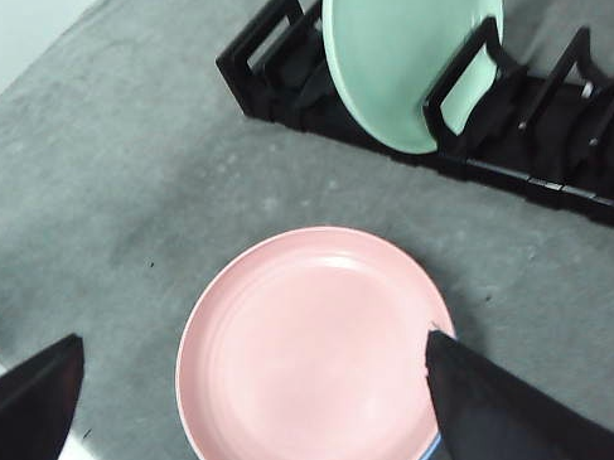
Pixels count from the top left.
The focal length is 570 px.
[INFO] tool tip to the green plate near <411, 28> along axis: 380 millimetres
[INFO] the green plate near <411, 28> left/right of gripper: Right
